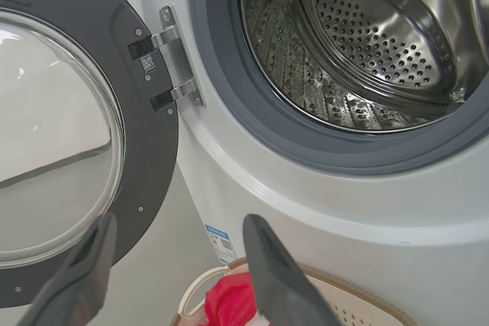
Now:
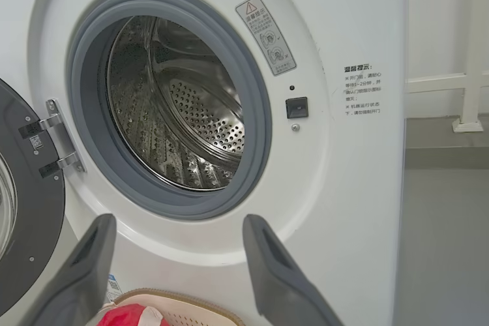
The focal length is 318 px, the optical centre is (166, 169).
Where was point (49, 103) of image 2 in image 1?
[164, 11]
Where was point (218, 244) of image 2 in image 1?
[393, 214]
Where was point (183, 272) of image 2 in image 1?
[327, 243]
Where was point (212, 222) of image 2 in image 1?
[389, 180]
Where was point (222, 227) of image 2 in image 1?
[405, 189]
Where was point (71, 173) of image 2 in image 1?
[186, 106]
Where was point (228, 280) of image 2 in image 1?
[406, 267]
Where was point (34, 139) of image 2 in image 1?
[145, 60]
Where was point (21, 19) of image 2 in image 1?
out of view
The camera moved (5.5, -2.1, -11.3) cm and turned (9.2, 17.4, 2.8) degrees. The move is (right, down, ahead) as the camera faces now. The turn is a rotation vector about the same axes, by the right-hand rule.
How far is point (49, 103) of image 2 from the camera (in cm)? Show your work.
Same point in image 1: (164, 11)
Lens distortion: small
Corrected for the turn = (164, 11) rotated by (-9.2, -17.4, -2.8) degrees = (61, 67)
Parallax in y = 67 - 103 = -36 px
Pixels from centre = 67 - 169 = -102 px
Depth = (focal length · move down - pixels from centre · move ahead) / parallax = (318 · (-2.1) - (-102) · (-11.3)) / (-36) = (-667.8 - 1152.6) / (-36) = -1820.4 / (-36) = 50.6 cm
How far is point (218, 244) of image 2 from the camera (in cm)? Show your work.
Same point in image 1: (393, 214)
Lens distortion: too large to triangulate
Depth by eye ≈ 48.3 cm
